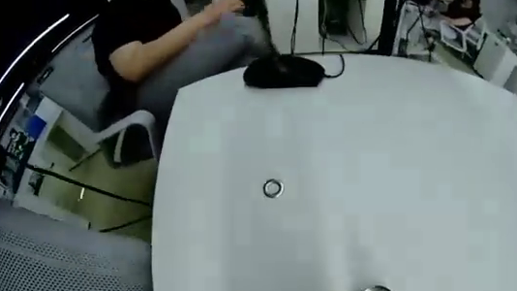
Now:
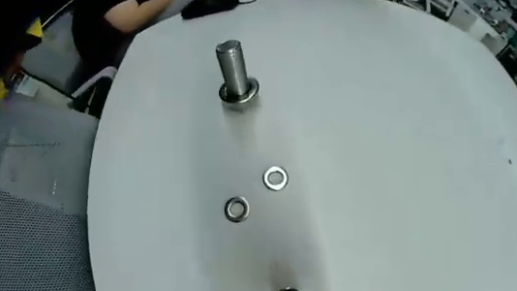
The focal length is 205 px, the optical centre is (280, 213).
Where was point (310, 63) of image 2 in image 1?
[434, 240]
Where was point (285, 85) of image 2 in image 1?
[411, 283]
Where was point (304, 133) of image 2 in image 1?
out of view
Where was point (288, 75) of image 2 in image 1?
[415, 265]
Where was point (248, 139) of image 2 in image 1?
out of view
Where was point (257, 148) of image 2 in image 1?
out of view
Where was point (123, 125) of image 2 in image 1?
out of view
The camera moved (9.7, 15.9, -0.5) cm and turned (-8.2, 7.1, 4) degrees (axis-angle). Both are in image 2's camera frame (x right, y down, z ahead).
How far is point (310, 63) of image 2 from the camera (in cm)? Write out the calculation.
Same point in image 1: (434, 240)
Lens distortion: too large to triangulate
Estimated depth ≈ 18.2 cm
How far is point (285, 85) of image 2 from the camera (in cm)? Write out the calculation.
Same point in image 1: (411, 283)
Lens distortion: too large to triangulate
Estimated depth ≈ 17.5 cm
